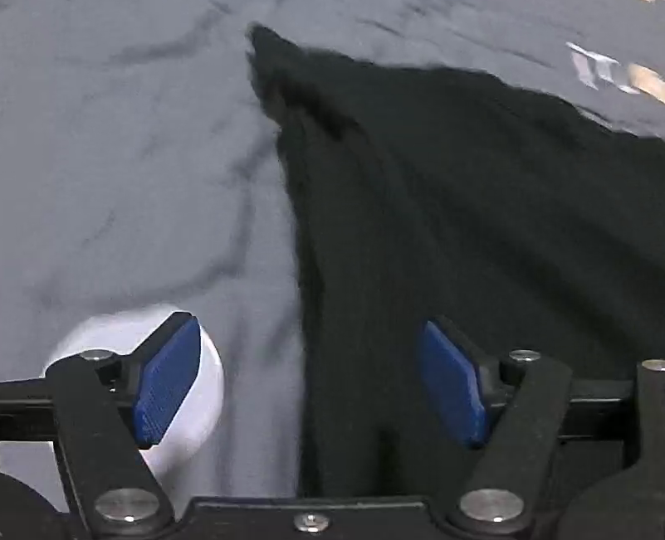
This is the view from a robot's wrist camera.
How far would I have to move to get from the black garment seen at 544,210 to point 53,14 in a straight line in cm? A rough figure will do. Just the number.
32
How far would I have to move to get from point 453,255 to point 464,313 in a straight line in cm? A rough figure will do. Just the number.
3
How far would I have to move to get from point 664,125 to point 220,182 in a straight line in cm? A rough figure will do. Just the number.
41
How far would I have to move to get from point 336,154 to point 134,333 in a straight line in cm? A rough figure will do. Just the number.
14
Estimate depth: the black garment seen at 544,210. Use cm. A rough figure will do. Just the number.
35
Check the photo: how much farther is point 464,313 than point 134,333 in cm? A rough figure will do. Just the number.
5
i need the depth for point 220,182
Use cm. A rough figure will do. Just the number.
29
